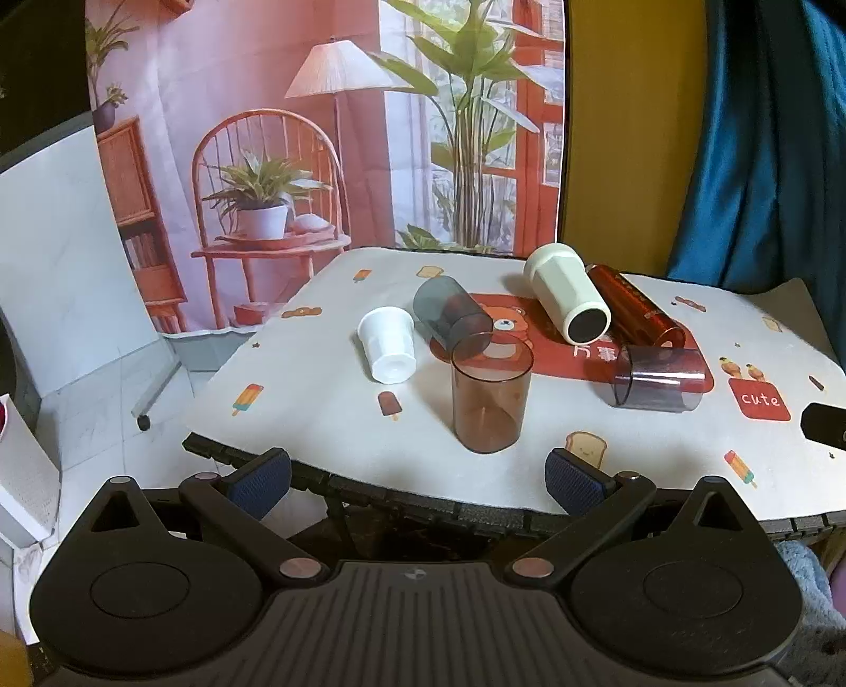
Q1. If I drag the small white cup at (386,327) straight away from the dark red cylinder at (638,321), which way does it move in the image, right or left?
A: right
B: left
A1. B

Q2. Sweeping your eyes right to left across the picture, which one do you see second, the dark red cylinder at (638,321) or the small white cup at (386,327)?
A: the small white cup
B: the dark red cylinder
A2. A

